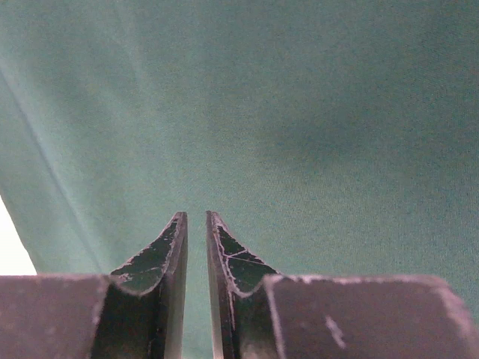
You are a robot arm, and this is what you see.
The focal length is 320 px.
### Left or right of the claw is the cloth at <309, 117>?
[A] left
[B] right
[B]

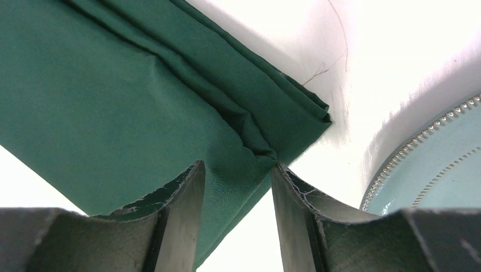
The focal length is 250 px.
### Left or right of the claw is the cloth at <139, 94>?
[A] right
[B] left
[B]

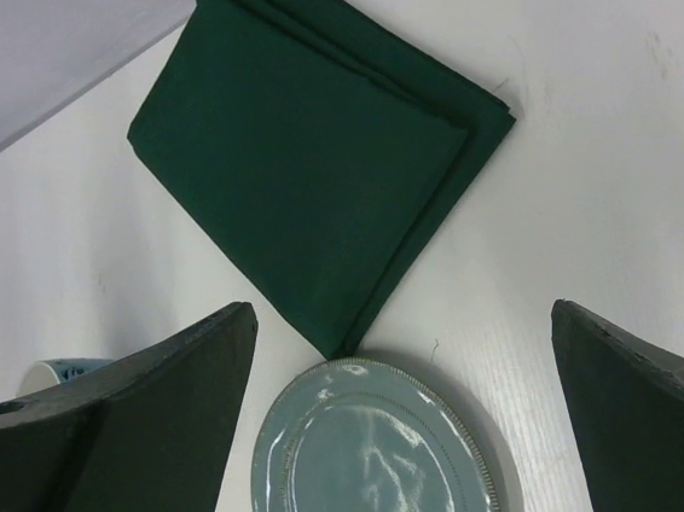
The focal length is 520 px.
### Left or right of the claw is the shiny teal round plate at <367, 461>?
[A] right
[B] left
[B]

